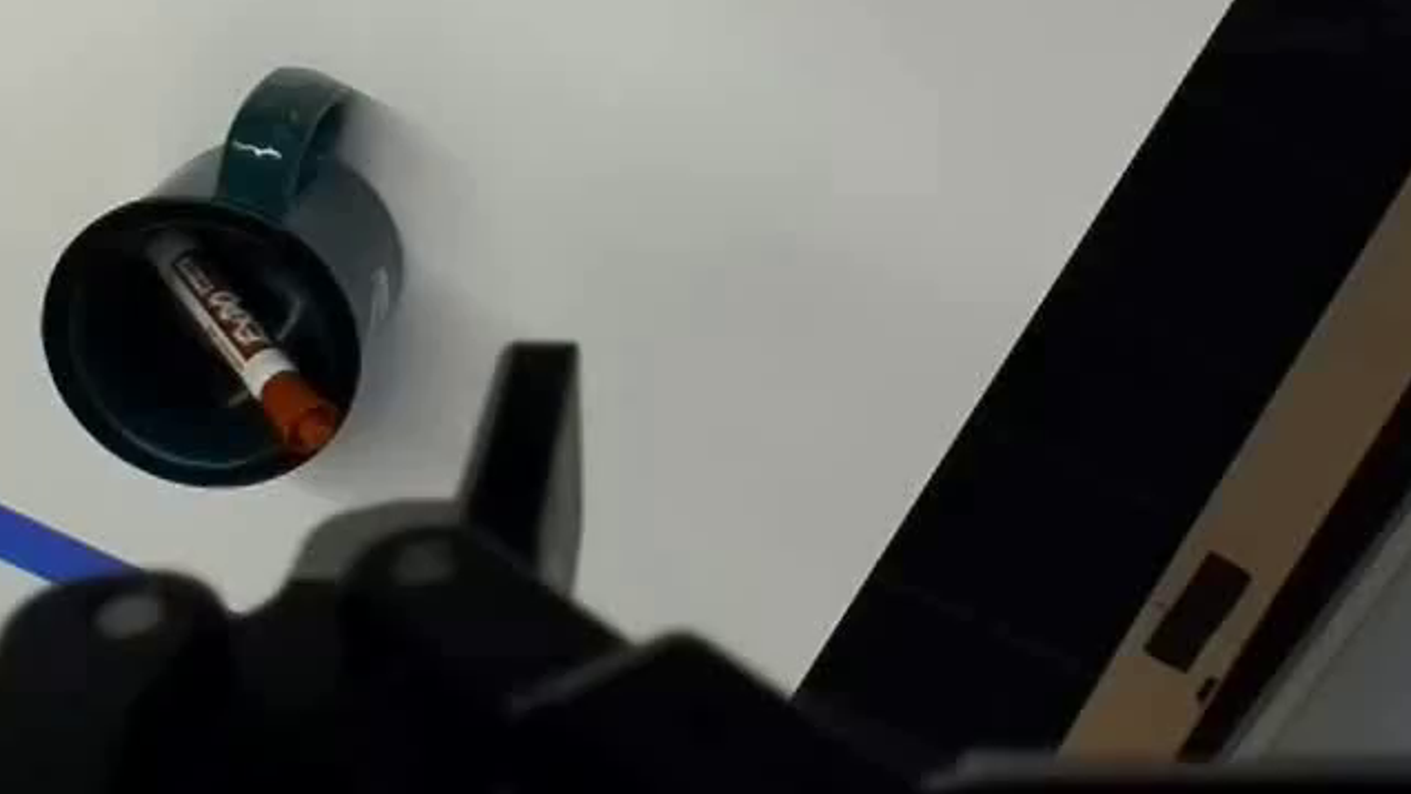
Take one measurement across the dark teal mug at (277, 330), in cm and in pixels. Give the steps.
Physical size ≈ 9.3 cm
Opposite edges: (158, 188), (343, 408)
Size in pixels = √((343 − 158)² + (408 − 188)²) = 287 px
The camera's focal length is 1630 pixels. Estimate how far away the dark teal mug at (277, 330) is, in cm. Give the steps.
Depth = focal length × physical size ÷ size in pixels = 1630 × 9.3 ÷ 287 = 52.8 cm
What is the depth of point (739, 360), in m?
0.626
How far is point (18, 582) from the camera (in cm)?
66.2
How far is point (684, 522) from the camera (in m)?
0.649
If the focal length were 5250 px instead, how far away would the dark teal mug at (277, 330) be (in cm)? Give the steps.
Depth = focal length × physical size ÷ size in pixels = 5250 × 9.3 ÷ 287 = 170.1 cm
